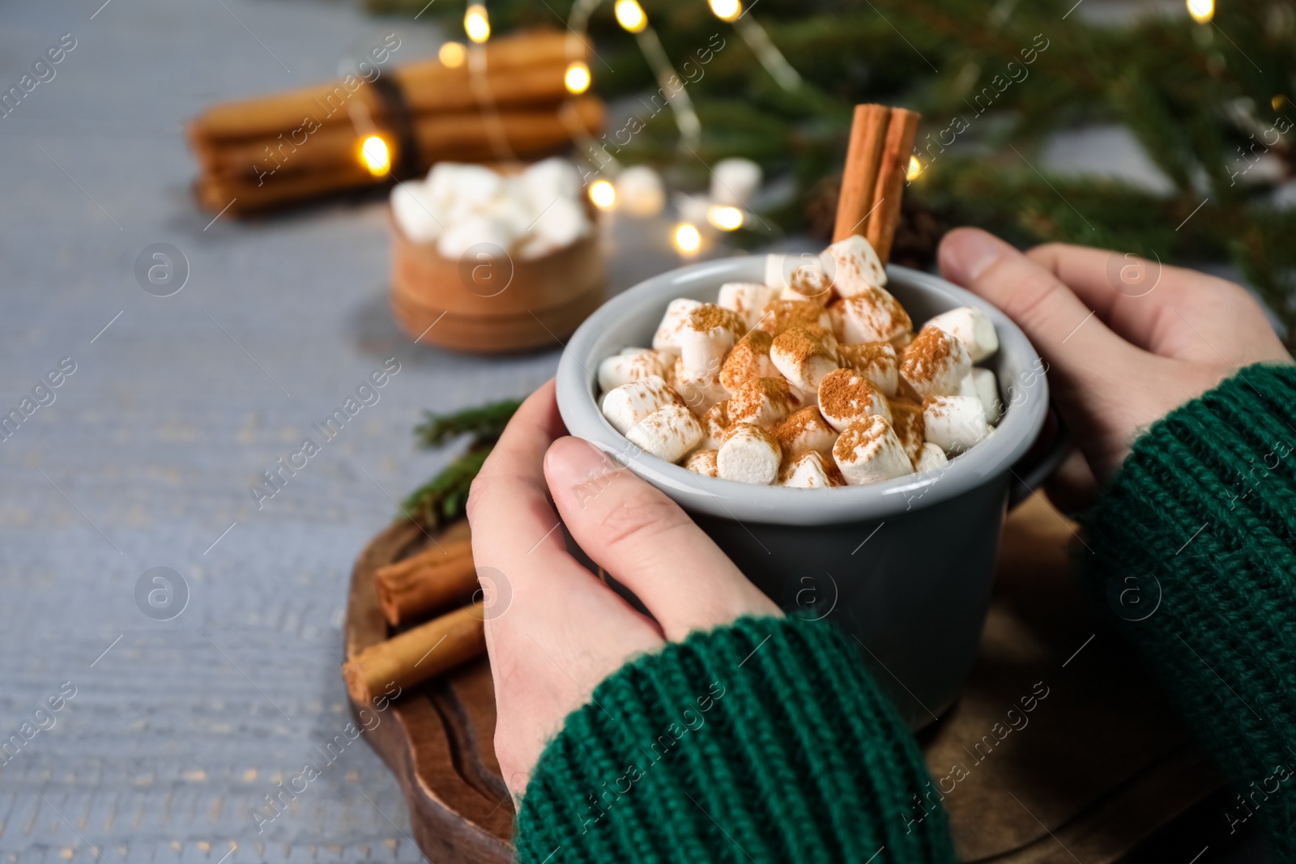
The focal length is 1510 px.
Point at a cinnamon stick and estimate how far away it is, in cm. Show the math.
Location: (432, 149)
Endpoints: (198, 200), (599, 114)
Apparent span = √((599 − 198)² + (200 − 114)²) = 410 px
Actual span ≈ 15.6 cm
Depth = focal length × actual span / apparent span = 1510 × 15.6 / 410 = 57.5 cm
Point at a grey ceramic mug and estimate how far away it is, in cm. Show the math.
Location: (849, 531)
Endpoints: (585, 321), (989, 597)
Apparent span = √((989 − 585)² + (597 − 321)²) = 489 px
Actual span ≈ 9.7 cm
Depth = focal length × actual span / apparent span = 1510 × 9.7 / 489 = 30.0 cm
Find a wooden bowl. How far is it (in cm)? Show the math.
Location: (494, 295)
Endpoints: (390, 298), (603, 293)
Apparent span = √((603 − 390)² + (298 − 293)²) = 213 px
Actual span ≈ 6.7 cm
Depth = focal length × actual span / apparent span = 1510 × 6.7 / 213 = 47.5 cm
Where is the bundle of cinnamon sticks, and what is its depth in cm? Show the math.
Location: (397, 112)
Endpoints: (198, 162), (591, 96)
Apparent span = √((591 − 198)² + (162 − 96)²) = 399 px
Actual span ≈ 15.0 cm
Depth = focal length × actual span / apparent span = 1510 × 15.0 / 399 = 56.8 cm
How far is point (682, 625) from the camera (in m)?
0.281
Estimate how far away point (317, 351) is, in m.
0.496
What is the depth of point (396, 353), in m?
0.496
